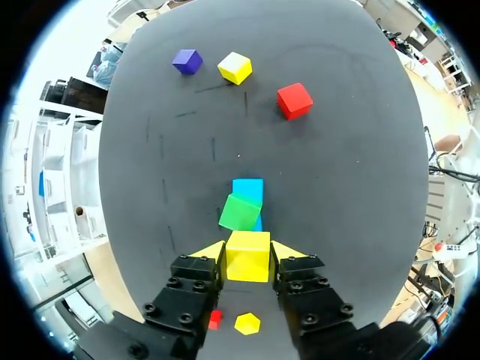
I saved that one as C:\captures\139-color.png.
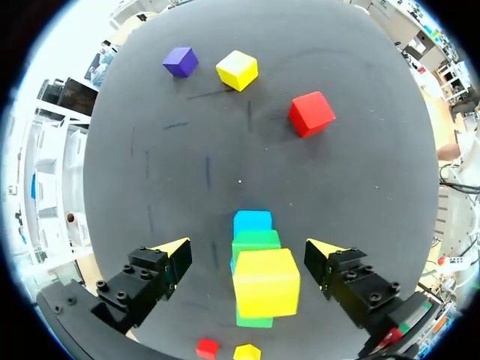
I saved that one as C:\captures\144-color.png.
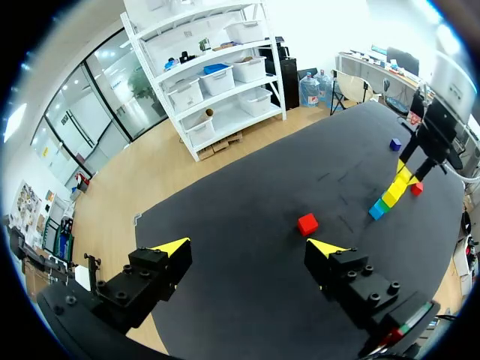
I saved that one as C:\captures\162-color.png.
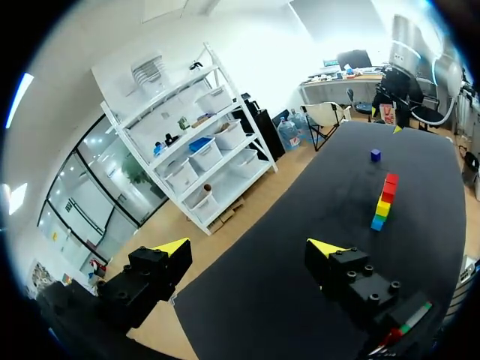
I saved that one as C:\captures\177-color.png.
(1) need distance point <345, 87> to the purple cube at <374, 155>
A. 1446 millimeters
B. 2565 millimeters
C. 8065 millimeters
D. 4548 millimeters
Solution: B.
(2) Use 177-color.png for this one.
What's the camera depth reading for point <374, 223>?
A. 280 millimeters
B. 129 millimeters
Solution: A.
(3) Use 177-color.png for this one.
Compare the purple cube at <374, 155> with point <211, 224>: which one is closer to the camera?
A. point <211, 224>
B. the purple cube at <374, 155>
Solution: B.
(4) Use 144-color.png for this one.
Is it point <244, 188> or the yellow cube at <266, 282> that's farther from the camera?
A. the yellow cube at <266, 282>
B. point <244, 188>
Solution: B.
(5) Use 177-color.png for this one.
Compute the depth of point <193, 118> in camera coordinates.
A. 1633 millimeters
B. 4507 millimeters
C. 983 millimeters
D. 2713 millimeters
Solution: A.
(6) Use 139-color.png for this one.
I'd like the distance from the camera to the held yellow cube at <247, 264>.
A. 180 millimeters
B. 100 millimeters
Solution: B.
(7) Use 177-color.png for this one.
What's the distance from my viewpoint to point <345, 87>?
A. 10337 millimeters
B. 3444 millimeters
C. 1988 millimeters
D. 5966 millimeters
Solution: C.
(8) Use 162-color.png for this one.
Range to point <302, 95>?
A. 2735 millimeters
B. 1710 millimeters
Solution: B.
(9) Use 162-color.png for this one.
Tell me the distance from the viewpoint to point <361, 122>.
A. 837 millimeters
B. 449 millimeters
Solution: B.
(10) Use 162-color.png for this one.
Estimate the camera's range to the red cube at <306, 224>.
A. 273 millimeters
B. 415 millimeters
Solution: A.
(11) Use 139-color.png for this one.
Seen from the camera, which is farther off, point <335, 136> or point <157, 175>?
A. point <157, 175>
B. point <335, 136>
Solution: A.
